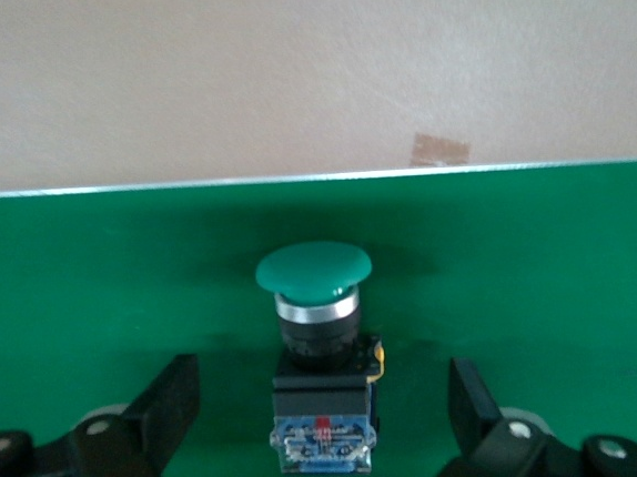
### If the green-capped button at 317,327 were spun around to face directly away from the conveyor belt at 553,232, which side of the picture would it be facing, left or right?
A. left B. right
A

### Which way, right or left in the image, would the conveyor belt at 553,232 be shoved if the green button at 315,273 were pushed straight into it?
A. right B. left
A

